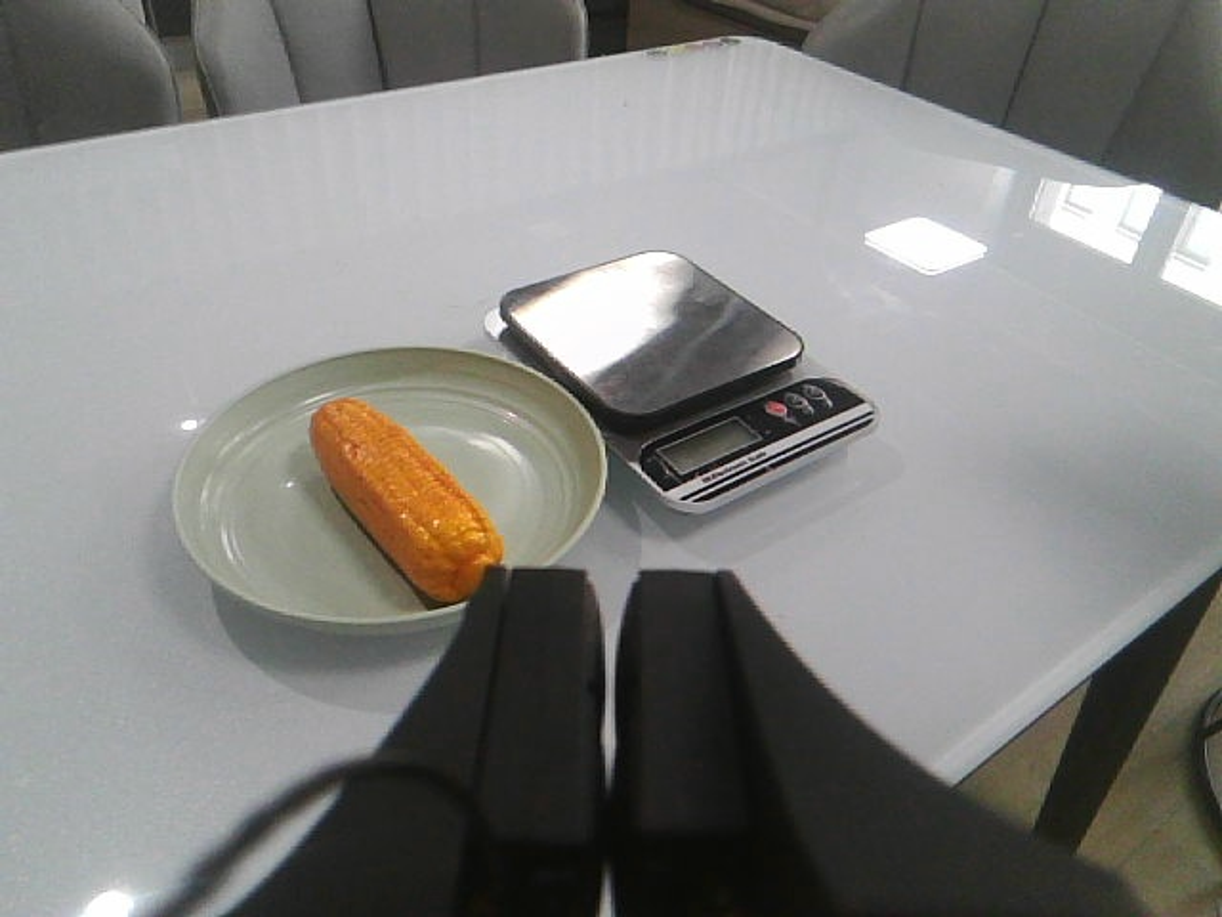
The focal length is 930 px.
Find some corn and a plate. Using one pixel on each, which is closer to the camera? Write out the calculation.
Corn: pixel (417, 514), depth: about 39.3 cm
Plate: pixel (260, 520), depth: about 43.4 cm
Depths: 39.3 < 43.4
Closer: corn
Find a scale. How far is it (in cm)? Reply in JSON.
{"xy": [697, 386], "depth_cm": 49.2}
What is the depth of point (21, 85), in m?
0.960
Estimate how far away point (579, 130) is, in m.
0.879
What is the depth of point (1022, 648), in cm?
41.4
